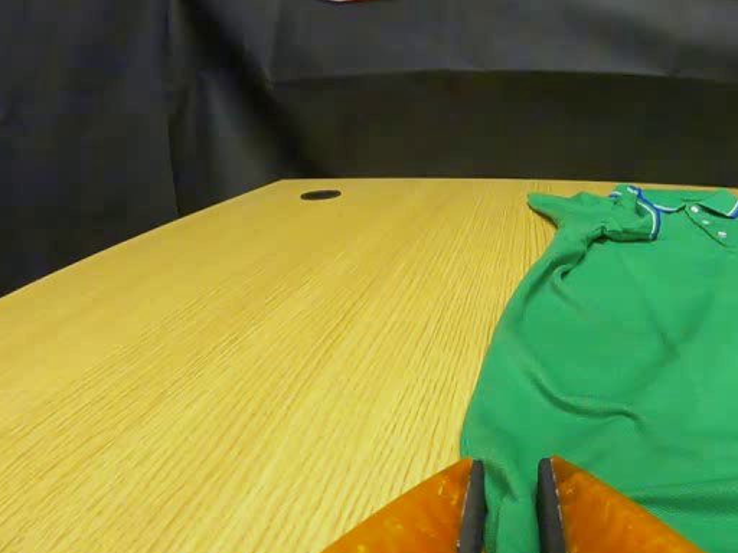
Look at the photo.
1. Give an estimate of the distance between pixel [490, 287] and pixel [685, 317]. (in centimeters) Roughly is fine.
roughly 13 centimeters
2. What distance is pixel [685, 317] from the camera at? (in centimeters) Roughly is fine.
Approximately 21 centimeters.
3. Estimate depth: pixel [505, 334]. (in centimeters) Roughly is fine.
23 centimeters from the camera.
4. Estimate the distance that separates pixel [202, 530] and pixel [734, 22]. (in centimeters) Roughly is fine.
~80 centimeters
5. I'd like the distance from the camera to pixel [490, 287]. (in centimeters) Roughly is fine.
The camera is 30 centimeters from pixel [490, 287].
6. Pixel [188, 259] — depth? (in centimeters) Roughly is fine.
Roughly 41 centimeters.
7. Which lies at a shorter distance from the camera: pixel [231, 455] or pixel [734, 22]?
Going with pixel [231, 455].
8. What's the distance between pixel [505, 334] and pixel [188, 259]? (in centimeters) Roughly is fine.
Just about 31 centimeters.
